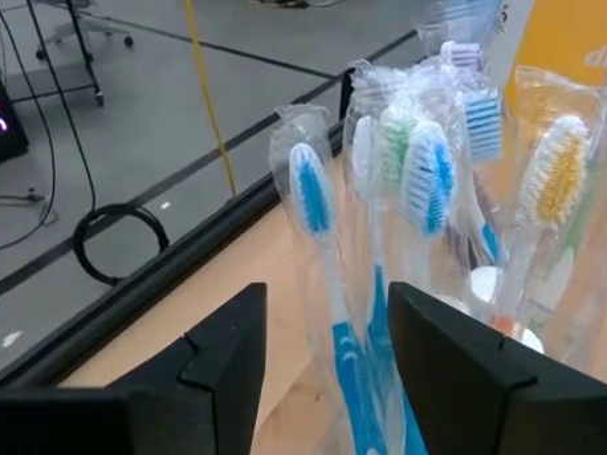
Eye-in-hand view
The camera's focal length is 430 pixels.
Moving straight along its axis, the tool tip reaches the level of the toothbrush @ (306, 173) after 3.0 cm.
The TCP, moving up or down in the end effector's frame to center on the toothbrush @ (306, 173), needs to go 2.5 cm up.
